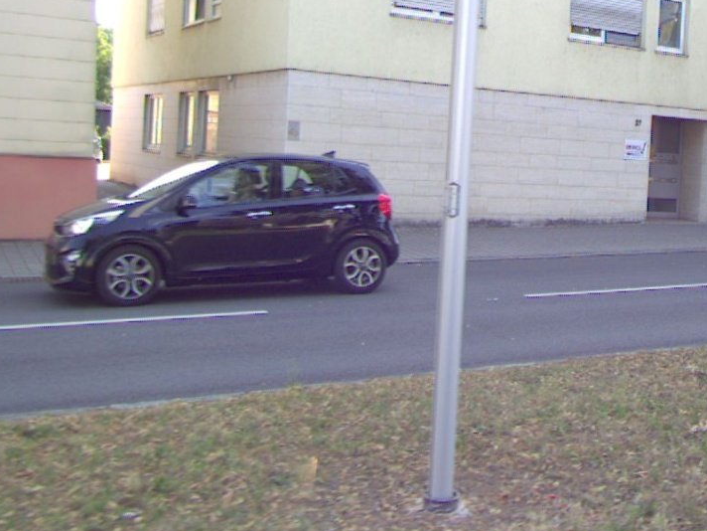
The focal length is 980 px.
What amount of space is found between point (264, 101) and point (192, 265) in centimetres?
721

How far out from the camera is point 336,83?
16.6m

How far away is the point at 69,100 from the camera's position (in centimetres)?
1489

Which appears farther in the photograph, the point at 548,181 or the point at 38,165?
the point at 548,181

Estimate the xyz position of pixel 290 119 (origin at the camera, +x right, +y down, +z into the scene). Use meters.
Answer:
(-1.01, -2.31, 16.34)

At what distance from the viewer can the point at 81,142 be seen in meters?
15.0

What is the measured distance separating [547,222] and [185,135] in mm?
8336

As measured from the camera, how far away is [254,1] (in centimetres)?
1724

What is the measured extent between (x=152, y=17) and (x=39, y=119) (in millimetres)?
10009

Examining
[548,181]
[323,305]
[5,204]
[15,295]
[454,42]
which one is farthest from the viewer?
[548,181]

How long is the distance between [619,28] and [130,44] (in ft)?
42.0

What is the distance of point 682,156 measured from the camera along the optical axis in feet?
69.3

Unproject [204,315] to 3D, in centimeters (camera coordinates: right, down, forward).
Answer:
(-128, 40, 909)

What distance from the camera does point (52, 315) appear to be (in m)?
9.07

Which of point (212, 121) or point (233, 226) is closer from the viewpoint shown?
point (233, 226)

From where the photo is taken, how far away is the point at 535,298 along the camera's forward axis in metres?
9.95

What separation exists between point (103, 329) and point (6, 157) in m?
7.03

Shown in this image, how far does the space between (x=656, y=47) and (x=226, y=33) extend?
859cm

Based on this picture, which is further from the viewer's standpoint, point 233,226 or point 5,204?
point 5,204

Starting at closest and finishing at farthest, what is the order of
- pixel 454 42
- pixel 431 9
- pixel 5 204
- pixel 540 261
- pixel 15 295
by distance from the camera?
pixel 454 42 < pixel 15 295 < pixel 540 261 < pixel 5 204 < pixel 431 9

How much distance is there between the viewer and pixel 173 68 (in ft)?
72.3

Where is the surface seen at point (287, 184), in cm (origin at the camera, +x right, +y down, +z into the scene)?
(-74, -92, 1172)

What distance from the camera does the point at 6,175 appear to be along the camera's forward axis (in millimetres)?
14658
